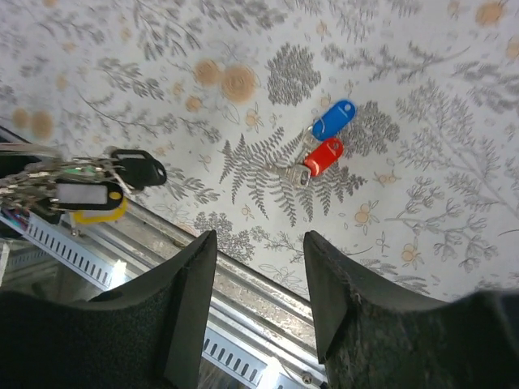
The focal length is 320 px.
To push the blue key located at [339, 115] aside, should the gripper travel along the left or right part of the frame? right
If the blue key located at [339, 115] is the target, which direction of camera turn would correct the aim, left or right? right
